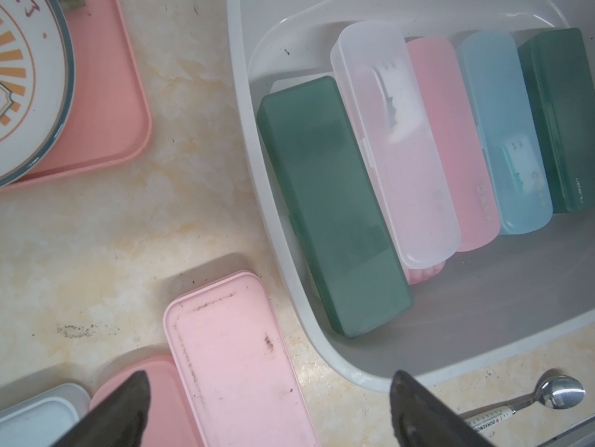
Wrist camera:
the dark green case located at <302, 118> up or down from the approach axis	up
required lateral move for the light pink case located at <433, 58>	right
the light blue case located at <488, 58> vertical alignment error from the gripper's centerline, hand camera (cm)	13 up
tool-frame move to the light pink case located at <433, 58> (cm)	17 to the right / 12 up / 24 forward
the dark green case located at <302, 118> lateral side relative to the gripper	right
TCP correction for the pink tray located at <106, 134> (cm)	14 to the left / 6 up
